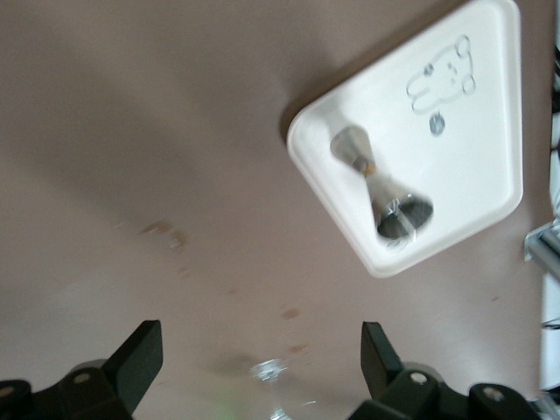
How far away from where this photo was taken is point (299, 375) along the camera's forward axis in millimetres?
704

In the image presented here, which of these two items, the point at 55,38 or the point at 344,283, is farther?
the point at 344,283

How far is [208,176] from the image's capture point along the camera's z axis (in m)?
0.33

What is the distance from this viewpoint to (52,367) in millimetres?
486

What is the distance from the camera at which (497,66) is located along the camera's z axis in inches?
12.48

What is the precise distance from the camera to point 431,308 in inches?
24.79

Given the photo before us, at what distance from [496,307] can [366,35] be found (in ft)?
2.16

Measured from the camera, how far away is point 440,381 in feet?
0.35

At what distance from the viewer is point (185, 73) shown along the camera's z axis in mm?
263

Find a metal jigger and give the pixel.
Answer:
(381,180)

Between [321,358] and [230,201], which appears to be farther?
[321,358]

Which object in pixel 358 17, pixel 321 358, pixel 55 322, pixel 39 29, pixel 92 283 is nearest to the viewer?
pixel 39 29

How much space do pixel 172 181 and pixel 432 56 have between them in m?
0.26

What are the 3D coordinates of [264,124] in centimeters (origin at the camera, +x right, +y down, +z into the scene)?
(-1.6, -8.1, 30.7)

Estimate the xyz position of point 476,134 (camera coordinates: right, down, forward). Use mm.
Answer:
(211, -87, 367)

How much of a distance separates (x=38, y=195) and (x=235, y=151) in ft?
0.59

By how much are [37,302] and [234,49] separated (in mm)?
364

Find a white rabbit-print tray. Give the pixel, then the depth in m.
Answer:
(486, 166), 0.405 m

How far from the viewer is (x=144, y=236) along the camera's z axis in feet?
1.19
